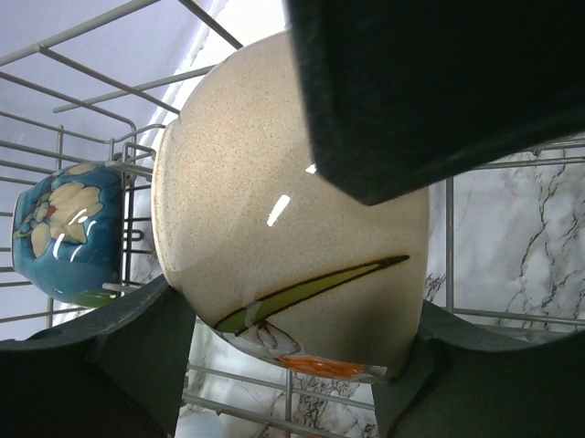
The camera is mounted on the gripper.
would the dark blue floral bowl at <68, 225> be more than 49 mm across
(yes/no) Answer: Yes
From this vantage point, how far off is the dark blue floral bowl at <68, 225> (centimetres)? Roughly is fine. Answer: 24 cm
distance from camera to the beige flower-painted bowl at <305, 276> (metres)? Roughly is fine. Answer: 0.08 m
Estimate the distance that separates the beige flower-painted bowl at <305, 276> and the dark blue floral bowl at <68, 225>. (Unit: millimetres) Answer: 231 mm
